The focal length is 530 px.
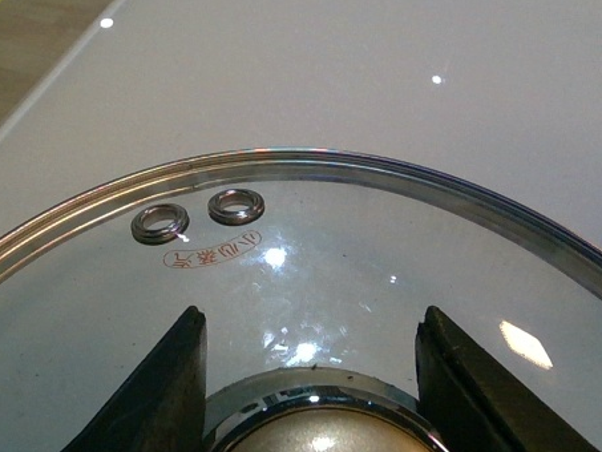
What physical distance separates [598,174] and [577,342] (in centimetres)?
17.1

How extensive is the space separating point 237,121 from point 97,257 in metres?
0.157

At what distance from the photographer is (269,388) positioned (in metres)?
0.081

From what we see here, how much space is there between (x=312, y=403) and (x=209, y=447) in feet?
0.052

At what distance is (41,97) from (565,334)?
289 millimetres

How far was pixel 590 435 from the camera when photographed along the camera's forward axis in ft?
0.501

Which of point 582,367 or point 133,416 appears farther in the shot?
point 582,367

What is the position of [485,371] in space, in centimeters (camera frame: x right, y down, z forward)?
(2.8, 2.2, 8.2)

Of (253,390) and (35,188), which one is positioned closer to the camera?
(253,390)

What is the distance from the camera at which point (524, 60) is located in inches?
14.05

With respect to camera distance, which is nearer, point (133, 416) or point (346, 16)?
point (133, 416)

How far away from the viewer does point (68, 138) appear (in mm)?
279

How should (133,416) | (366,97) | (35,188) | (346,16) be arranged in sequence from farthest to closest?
1. (346,16)
2. (366,97)
3. (35,188)
4. (133,416)

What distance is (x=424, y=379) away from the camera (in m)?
0.095

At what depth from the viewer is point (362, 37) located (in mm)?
361

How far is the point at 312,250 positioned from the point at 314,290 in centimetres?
1.3

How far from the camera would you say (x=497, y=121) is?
1.029 ft

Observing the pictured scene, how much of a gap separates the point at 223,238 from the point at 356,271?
0.140 feet

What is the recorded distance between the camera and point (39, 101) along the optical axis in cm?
29.6

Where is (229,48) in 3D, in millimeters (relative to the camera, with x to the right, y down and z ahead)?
(-47, -117, 344)

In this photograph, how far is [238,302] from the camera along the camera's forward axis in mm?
161

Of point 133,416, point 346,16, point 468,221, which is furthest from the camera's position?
point 346,16

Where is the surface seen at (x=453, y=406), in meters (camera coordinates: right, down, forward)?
(0.024, 0.028, 0.084)
